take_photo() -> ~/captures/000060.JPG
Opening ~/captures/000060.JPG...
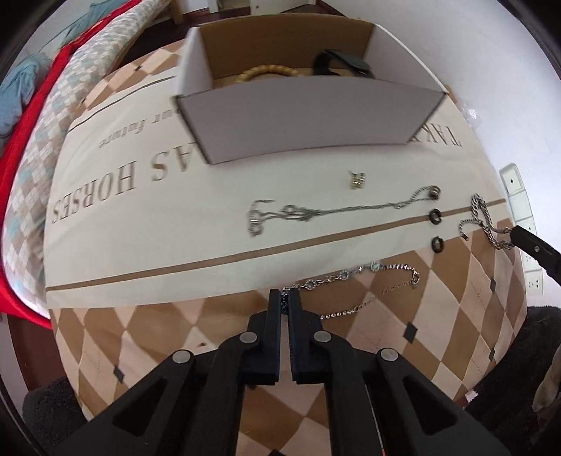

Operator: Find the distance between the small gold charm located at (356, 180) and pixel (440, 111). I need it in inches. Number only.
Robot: 7.3
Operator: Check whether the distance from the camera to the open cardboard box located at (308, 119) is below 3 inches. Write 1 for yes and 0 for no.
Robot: 0
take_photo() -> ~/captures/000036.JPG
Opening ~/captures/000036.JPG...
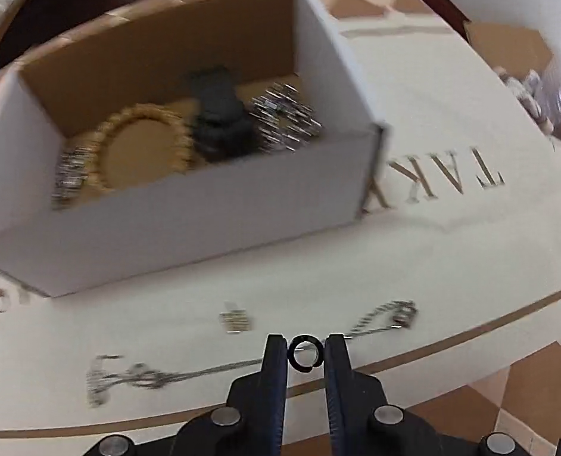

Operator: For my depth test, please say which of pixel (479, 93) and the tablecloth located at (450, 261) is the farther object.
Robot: pixel (479, 93)
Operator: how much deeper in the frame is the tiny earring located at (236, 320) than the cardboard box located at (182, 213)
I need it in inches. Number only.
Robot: 1.2
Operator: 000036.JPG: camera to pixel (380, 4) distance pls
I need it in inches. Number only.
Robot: 10.7
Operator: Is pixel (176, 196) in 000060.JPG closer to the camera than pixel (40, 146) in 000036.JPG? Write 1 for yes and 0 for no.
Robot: 1
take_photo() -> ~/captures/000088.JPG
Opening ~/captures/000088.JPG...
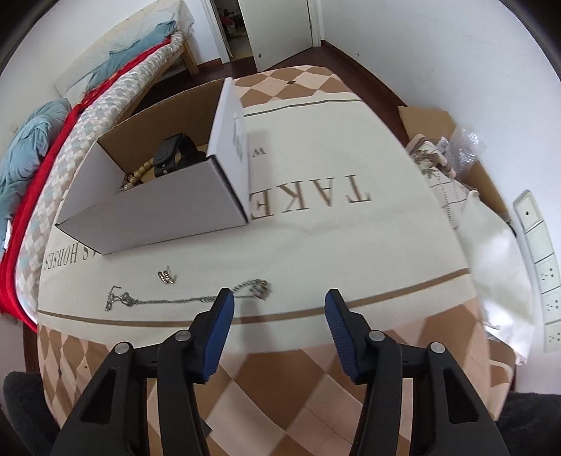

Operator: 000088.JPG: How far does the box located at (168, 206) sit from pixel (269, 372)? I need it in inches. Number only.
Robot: 4.9
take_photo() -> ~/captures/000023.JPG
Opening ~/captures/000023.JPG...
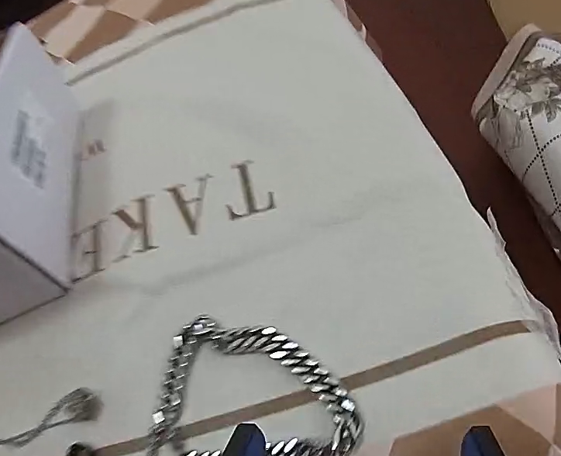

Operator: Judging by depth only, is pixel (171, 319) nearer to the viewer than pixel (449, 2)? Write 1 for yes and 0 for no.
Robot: 1
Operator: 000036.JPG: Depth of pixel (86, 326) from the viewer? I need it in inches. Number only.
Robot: 6.5
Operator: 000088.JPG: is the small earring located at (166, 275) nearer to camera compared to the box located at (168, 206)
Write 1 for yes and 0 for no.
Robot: 0
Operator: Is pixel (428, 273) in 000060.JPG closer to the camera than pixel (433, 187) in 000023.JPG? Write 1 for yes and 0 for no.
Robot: 1
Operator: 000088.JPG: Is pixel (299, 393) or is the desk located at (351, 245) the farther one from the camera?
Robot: desk located at (351, 245)
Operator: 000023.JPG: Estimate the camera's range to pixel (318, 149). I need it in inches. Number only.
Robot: 7.8
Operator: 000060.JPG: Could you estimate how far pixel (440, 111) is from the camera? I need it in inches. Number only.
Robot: 7.1
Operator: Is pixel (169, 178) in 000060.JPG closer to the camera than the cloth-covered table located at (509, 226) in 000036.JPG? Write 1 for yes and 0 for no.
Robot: 1
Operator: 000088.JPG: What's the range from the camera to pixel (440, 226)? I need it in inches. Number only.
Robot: 5.5
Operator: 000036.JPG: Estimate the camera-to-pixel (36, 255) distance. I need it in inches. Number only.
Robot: 5.2
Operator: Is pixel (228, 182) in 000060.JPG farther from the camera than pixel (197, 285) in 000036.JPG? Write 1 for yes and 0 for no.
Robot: 0
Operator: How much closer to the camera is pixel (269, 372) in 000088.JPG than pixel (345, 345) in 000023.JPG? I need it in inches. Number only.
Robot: 1.4
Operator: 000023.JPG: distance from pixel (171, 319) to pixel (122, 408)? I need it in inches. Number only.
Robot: 1.5
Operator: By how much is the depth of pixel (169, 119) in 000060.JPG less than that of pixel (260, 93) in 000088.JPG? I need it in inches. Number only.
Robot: 3.5
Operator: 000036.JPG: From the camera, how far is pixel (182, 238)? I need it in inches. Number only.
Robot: 6.0
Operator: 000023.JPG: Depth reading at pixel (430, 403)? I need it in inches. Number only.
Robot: 5.4
